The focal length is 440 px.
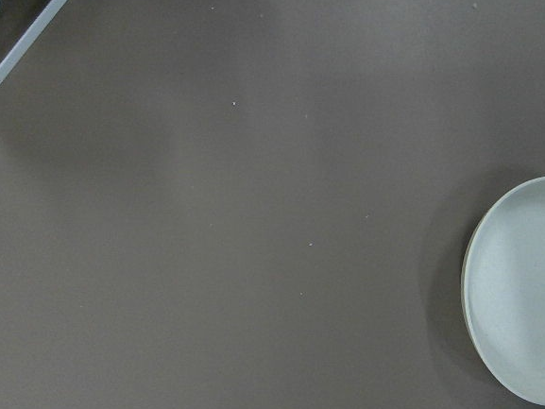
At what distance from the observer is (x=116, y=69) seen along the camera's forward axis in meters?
0.33

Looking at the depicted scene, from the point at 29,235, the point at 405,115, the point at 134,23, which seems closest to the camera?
the point at 29,235

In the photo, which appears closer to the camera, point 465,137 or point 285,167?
point 285,167

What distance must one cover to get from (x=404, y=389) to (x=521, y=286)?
144 millimetres

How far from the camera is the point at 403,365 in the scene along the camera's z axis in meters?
0.37

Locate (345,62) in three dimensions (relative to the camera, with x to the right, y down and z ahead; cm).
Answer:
(6.2, -12.0, 37.2)

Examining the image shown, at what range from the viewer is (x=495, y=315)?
383 millimetres

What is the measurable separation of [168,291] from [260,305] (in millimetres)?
71

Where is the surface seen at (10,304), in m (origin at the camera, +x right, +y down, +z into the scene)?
(-0.180, 0.069, 0.306)

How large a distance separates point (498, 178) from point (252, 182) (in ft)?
0.75

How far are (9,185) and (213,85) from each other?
0.534 ft

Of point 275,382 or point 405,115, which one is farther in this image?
point 405,115

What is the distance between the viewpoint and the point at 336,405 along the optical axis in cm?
35.0

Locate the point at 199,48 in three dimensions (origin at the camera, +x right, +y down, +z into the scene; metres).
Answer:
(-0.057, -0.122, 0.346)

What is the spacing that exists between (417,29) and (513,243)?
211 millimetres

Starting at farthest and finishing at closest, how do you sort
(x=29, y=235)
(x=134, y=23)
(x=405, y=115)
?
(x=405, y=115)
(x=134, y=23)
(x=29, y=235)

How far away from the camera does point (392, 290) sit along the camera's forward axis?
0.37m

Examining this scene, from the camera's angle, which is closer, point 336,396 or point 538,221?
point 336,396

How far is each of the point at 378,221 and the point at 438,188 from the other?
0.07m

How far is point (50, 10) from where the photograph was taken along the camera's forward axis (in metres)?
0.32

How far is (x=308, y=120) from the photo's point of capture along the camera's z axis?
0.36m

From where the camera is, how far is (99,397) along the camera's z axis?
314 mm

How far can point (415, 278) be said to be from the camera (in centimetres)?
37.4
